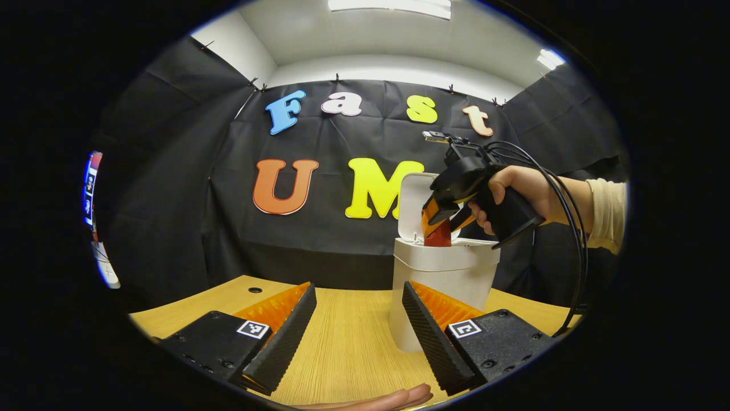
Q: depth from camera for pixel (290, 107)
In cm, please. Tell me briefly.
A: The estimated depth of pixel (290, 107) from the camera is 69.4cm.
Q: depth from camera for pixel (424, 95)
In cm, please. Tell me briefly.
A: The estimated depth of pixel (424, 95) from the camera is 80.2cm.
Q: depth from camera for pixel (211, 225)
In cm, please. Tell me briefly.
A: The estimated depth of pixel (211, 225) from the camera is 55.2cm.
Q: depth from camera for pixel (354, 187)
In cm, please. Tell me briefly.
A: The estimated depth of pixel (354, 187) from the camera is 68.1cm.
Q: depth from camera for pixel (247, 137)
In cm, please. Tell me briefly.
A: The estimated depth of pixel (247, 137) from the camera is 64.1cm.
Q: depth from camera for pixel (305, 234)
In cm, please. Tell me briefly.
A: The estimated depth of pixel (305, 234) from the camera is 62.8cm.
